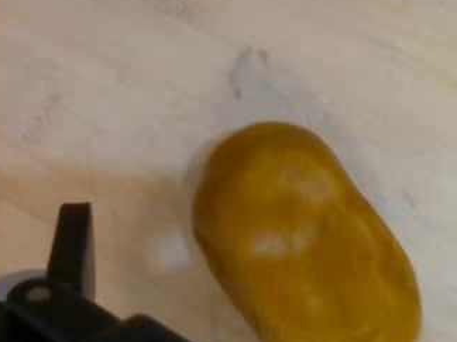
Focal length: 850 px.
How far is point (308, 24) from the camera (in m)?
0.345
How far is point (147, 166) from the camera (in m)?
0.343
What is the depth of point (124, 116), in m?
0.348
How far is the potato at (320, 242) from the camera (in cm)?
29.0
